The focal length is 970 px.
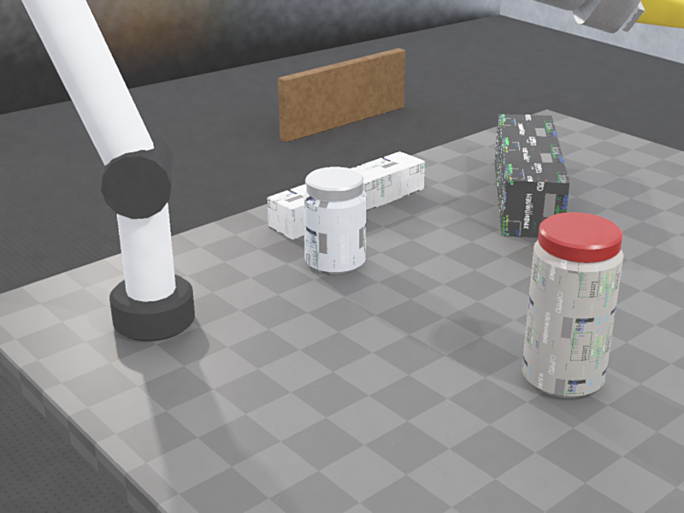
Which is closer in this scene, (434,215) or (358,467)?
(358,467)

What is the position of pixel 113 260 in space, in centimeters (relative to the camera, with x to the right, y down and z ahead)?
(-24.1, 0.4, 102.1)

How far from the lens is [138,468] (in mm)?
722

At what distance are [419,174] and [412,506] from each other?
0.56 m

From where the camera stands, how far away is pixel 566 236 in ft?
2.46

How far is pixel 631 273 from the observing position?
99.2 centimetres

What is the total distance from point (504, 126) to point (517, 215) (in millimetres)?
173

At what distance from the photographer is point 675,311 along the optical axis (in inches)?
36.34

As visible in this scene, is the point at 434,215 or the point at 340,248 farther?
the point at 434,215

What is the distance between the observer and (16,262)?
2581mm

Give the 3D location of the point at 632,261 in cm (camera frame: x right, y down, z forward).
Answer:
(30.4, 0.5, 101.5)

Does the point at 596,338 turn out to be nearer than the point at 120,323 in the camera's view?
Yes

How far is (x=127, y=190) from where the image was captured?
81.3 cm

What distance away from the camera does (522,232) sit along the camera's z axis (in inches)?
41.87

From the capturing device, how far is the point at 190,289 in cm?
89.7

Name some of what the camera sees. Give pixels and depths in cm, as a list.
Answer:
- box (528, 173): 105.2 cm
- jar (572, 303): 75.3 cm

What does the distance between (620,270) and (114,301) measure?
441mm

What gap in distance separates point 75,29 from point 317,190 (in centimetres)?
28.9
